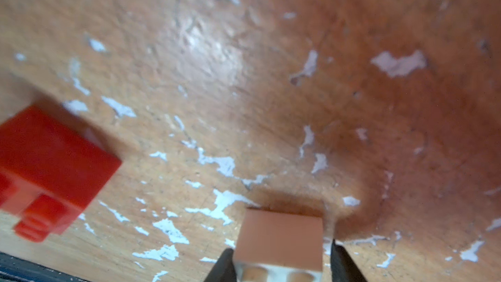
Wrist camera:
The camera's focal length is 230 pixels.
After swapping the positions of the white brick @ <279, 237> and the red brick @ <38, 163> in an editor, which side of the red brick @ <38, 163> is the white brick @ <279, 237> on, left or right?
Left
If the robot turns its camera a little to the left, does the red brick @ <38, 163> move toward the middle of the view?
Yes
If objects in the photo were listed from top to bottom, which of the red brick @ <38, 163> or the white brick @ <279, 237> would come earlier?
The red brick
